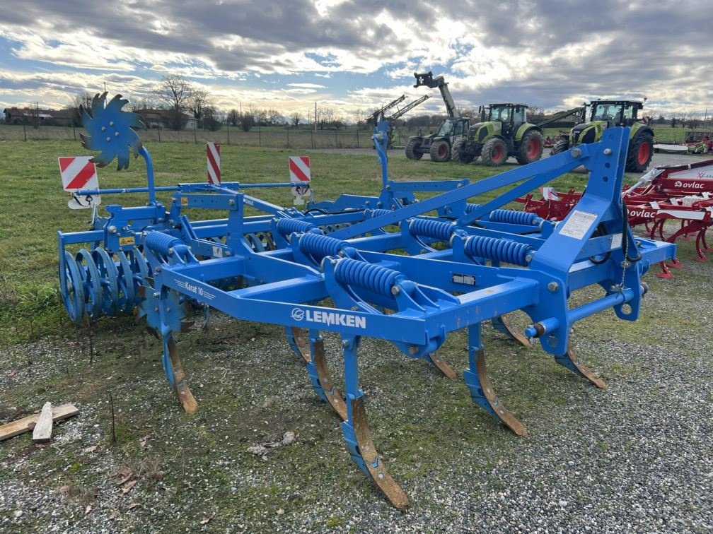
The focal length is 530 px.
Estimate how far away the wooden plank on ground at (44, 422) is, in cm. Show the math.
Edges: (46, 402), (41, 441)
True span: about 23.8 cm
Span in the image = sqrt((46 - 41)^2 + (441 - 402)^2) = 39 px
Depth = focal length * true span / span in the image = 530 * 23.8 / 39 = 323.4 cm
